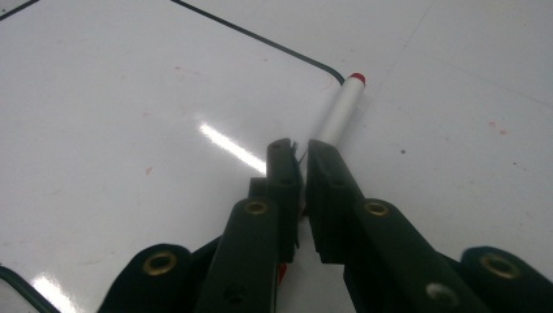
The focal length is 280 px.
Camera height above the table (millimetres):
114
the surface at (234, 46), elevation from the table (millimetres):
0
